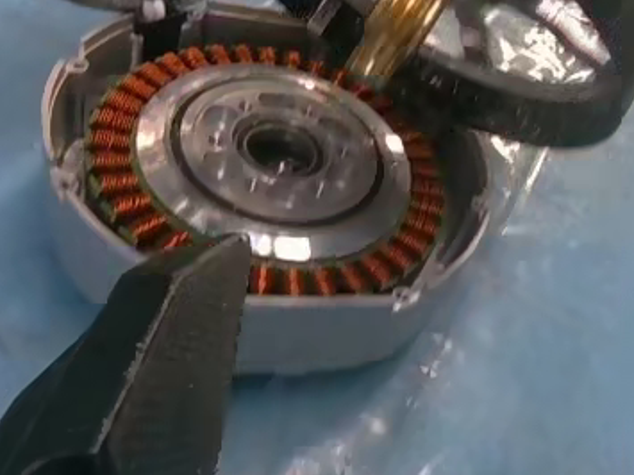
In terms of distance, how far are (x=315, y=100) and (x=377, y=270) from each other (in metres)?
0.050

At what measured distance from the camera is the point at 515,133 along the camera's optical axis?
12.2cm

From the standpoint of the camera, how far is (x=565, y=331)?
6.88 inches

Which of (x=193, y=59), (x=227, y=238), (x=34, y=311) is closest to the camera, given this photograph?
(x=227, y=238)

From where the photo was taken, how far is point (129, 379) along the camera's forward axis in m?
0.067

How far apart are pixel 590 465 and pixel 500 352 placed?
0.104ft

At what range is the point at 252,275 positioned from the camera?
0.433 ft

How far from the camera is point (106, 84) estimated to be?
15.9 cm

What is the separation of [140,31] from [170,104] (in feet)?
0.076

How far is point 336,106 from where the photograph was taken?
0.167 metres

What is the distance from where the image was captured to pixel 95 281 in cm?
13.3

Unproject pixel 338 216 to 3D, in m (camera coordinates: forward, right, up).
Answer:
(0.145, 0.005, 0.004)

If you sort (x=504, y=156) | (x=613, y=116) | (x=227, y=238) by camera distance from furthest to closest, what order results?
(x=504, y=156) → (x=613, y=116) → (x=227, y=238)

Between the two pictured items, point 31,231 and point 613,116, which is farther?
point 31,231

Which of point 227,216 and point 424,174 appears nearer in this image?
point 227,216

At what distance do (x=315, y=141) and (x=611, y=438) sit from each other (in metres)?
0.096

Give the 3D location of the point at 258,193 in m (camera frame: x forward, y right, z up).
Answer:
(0.143, -0.011, 0.009)

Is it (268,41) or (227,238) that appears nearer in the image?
(227,238)

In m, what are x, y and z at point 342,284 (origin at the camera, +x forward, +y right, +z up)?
(0.135, 0.005, -0.009)

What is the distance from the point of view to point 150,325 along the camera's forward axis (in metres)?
0.073

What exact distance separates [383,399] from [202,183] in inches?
2.32

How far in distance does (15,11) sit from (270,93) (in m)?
0.090

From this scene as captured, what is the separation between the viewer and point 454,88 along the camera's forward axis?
12.0 centimetres
